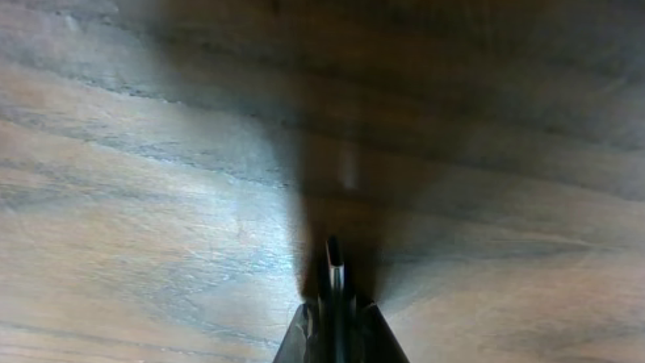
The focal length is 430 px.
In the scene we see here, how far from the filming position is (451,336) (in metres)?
0.10

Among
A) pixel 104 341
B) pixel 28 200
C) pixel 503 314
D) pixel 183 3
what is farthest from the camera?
pixel 104 341

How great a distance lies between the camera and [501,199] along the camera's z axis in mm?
65

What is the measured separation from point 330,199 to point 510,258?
0.119ft

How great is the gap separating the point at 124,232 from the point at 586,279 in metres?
0.09

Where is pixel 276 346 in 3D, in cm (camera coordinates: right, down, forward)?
(-1.2, 4.4, 11.5)

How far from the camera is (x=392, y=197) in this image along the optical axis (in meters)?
0.07

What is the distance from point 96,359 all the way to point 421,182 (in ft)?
0.39

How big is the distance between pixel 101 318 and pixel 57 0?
86mm

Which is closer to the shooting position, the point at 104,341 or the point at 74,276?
the point at 74,276

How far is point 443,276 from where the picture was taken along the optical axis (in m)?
0.08

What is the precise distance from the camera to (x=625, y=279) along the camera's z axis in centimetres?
8.1

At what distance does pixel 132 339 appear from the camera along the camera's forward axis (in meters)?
0.11

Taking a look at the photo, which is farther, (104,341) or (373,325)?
(104,341)

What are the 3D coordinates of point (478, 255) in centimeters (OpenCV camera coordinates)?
(2.8, 1.3, 7.7)

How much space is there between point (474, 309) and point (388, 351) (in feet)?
0.12

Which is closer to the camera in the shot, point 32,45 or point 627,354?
point 32,45

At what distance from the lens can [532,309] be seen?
92mm

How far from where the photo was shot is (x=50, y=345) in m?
0.12

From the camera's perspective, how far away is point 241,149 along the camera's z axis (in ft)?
0.19

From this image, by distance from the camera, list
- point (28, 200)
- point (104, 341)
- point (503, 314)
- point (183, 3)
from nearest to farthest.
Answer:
1. point (183, 3)
2. point (28, 200)
3. point (503, 314)
4. point (104, 341)

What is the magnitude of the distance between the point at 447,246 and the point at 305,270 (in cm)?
2.7

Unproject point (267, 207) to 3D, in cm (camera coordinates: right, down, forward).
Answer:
(-0.9, 0.4, 6.9)
